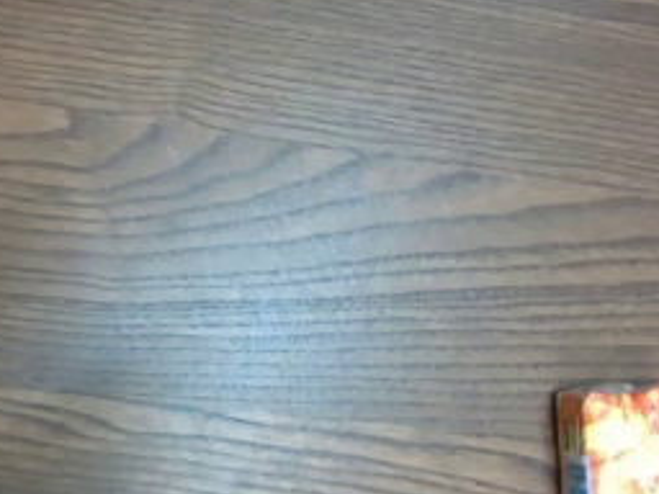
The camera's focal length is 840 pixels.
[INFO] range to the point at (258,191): 374 mm
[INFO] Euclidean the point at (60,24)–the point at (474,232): 207 mm
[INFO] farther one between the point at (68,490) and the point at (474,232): the point at (474,232)
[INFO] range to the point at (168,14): 373 mm
